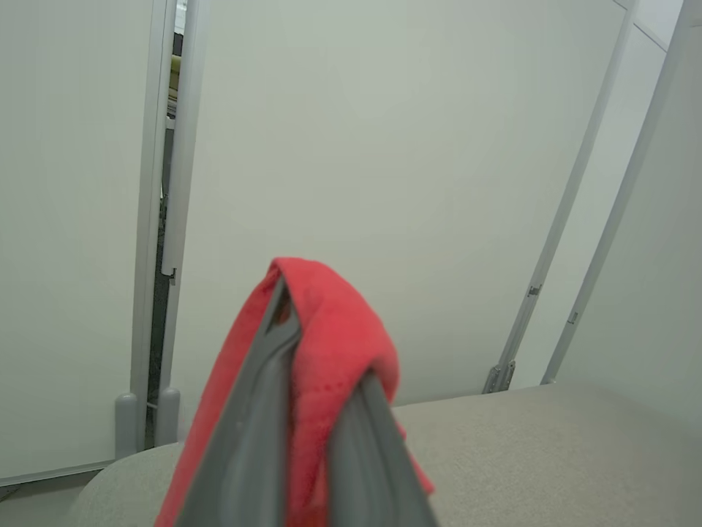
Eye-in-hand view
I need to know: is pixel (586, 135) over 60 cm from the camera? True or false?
true
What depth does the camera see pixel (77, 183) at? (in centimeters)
around 47.6 cm
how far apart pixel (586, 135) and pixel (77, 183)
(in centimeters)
around 113.8 cm
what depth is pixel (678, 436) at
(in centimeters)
around 72.9 cm
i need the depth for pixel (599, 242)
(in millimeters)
around 985 mm
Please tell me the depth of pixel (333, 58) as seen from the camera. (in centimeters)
around 59.2 cm
